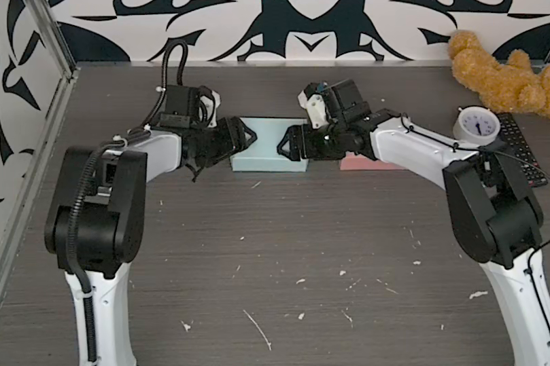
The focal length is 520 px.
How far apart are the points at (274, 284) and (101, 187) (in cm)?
39.9
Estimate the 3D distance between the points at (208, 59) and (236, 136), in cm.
37.3
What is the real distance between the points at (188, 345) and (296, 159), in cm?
36.3
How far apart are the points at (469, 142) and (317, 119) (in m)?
0.344
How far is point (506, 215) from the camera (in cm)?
62.1
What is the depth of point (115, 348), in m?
0.626
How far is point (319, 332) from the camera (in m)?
0.852
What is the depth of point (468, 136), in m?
1.079
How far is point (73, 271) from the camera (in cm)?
57.7
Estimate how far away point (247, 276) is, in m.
0.913
